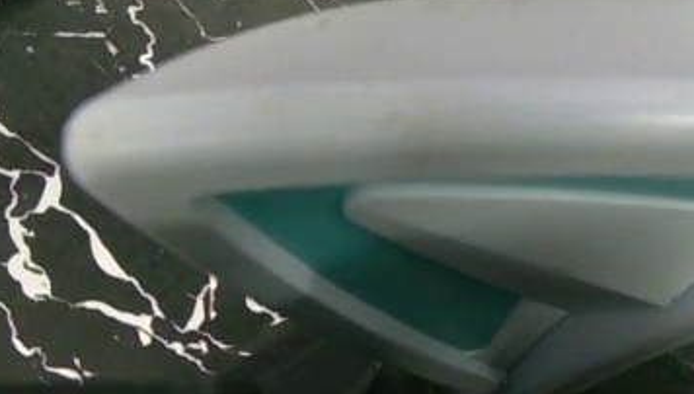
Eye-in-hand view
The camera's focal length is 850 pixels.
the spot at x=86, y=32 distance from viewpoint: 13.0 in
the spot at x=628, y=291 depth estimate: 2.5 in
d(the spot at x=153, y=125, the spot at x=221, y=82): 0.2 in
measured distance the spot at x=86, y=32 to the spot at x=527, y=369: 11.2 in
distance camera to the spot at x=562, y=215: 2.3 in
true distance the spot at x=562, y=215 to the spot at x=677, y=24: 0.6 in
